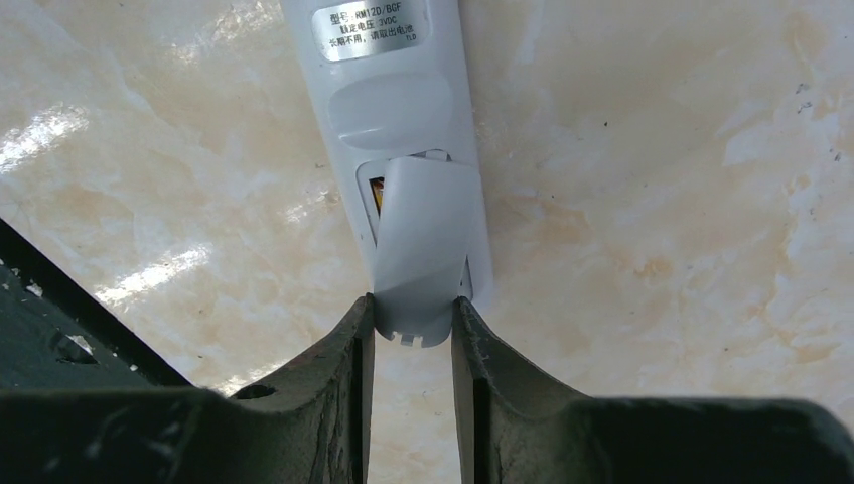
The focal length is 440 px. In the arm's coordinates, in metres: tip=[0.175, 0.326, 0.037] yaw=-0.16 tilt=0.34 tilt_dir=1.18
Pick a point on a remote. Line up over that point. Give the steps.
Remote: pixel (388, 112)
Going straight down, the gripper lands at: (415, 305)
Gap right in the picture: about -0.008 m
Gap up in the picture: about 0.066 m
Picture right, in the arm's axes = (cos(yaw), sin(yaw)) = (cos(-0.16), sin(-0.16)) = (0.987, -0.159)
Picture up, in the arm's axes = (-sin(yaw), cos(yaw)) = (0.159, 0.987)
Move = gap right * picture right + gap up * picture up = -0.008 * (0.987, -0.159) + 0.066 * (0.159, 0.987) = (0.003, 0.066) m
Goal = tip + move = (0.175, 0.326) + (0.003, 0.066) = (0.178, 0.392) m
Length of the move = sqrt(0.003^2 + 0.066^2) = 0.066 m
Lined up to begin with (within 0.02 m)? 0.066 >= 0.02, so no
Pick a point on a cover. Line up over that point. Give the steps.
Cover: pixel (424, 242)
Going straight down, the gripper lands at: (415, 305)
Gap right in the picture: about 0.002 m
Gap up in the picture: about 0.029 m
Picture right, in the arm's axes = (cos(yaw), sin(yaw)) = (cos(-0.16), sin(-0.16)) = (0.987, -0.159)
Picture up, in the arm's axes = (-sin(yaw), cos(yaw)) = (0.159, 0.987)
Move = gap right * picture right + gap up * picture up = 0.002 * (0.987, -0.159) + 0.029 * (0.159, 0.987) = (0.007, 0.028) m
Goal = tip + move = (0.175, 0.326) + (0.007, 0.028) = (0.182, 0.354) m
Length of the move = sqrt(0.007^2 + 0.028^2) = 0.029 m
Lined up to begin with (within 0.02 m)? 0.029 >= 0.02, so no
